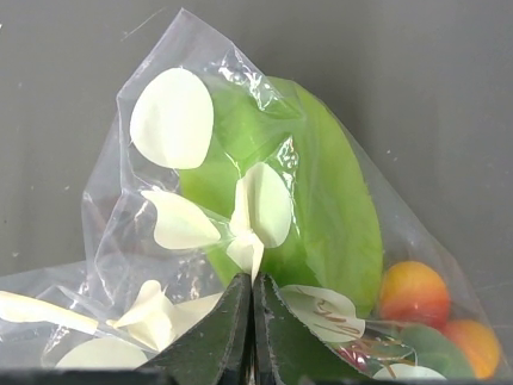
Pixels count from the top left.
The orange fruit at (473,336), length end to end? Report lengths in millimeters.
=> 22mm
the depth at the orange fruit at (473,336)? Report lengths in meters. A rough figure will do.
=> 0.17m
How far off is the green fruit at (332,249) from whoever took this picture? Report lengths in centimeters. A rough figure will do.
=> 14cm
